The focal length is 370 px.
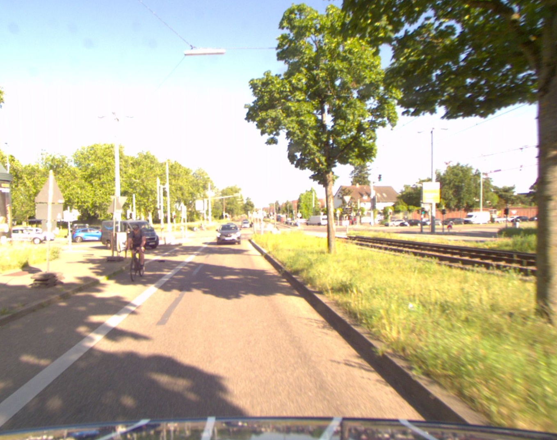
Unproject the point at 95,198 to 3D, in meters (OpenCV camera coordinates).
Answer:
(-39.13, -4.60, 73.80)

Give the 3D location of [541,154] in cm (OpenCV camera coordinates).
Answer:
(296, -75, 500)

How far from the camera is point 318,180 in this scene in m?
15.0

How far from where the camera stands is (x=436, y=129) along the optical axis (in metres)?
50.9

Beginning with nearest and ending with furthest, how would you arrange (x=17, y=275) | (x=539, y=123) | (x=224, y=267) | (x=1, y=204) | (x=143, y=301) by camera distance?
(x=539, y=123), (x=143, y=301), (x=17, y=275), (x=224, y=267), (x=1, y=204)

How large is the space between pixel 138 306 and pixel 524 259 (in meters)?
15.3

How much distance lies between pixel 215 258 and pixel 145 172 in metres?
62.6

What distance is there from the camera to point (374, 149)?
580 inches

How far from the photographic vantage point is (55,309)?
7.26 metres

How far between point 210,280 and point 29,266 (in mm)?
7704

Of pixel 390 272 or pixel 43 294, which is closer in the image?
pixel 43 294

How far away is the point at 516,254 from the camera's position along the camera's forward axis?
18.0m

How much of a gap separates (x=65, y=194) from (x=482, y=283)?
62589 mm

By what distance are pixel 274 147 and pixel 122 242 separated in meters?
8.47

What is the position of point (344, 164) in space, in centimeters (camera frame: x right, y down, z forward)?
(261, -235, 1679)

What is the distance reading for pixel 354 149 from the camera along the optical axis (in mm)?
14474

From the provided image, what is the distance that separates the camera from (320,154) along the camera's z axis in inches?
609

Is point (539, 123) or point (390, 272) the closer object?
point (539, 123)

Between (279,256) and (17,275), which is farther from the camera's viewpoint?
(279,256)

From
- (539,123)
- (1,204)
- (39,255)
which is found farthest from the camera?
(1,204)

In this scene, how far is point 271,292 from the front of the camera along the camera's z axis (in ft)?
29.3

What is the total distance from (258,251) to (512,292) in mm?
14791

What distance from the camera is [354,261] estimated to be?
43.5ft
